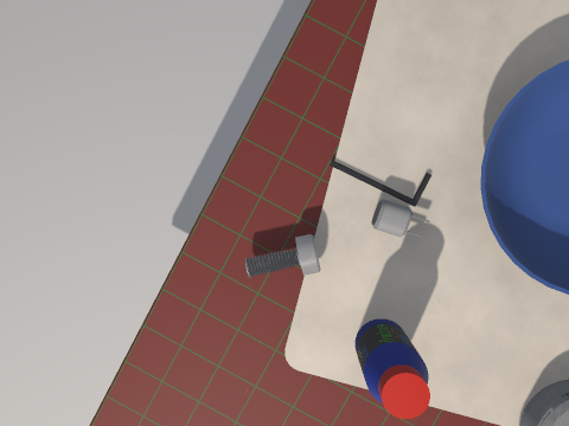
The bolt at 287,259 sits 38 cm from the camera.
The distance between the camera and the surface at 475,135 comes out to 39 cm.
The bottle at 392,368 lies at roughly 32 cm from the camera.
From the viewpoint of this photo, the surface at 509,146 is 38 cm away.
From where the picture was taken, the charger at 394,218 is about 37 cm away.
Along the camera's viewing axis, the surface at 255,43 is 108 cm out.
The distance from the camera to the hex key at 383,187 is 39 cm.
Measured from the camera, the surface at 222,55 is 108 cm away.
